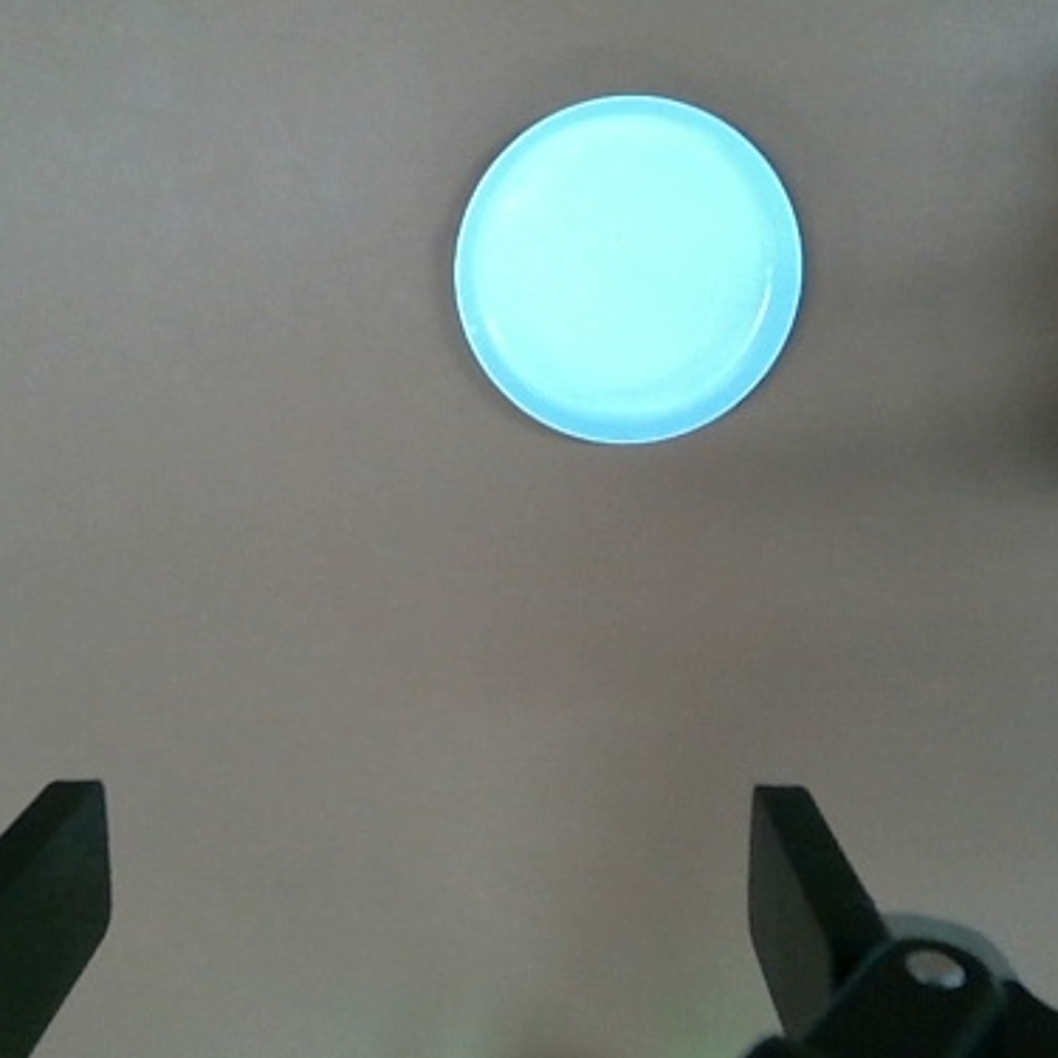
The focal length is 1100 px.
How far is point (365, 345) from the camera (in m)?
0.623
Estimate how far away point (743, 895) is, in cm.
67.9
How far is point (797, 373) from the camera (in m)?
0.612
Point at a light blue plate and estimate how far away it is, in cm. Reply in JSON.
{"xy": [630, 246], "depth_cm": 59.8}
